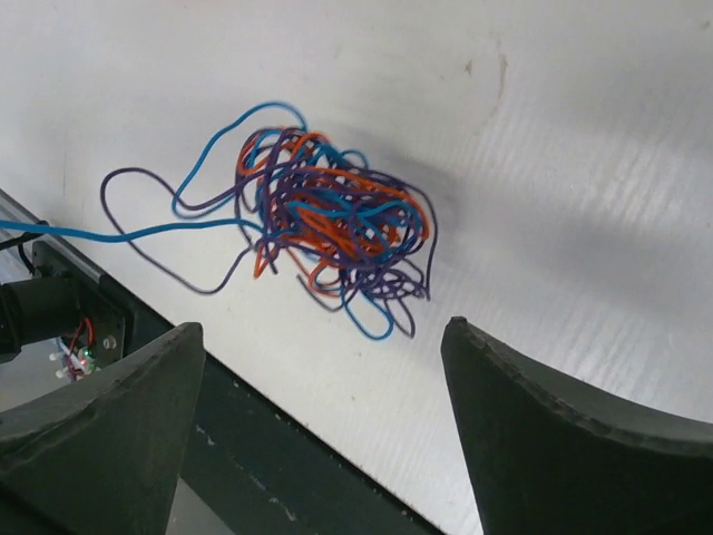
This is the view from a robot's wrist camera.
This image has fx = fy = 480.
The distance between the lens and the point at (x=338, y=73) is 26.9 cm.
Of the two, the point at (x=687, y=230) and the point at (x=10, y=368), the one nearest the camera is the point at (x=687, y=230).
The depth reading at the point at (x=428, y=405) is 26.5 cm.
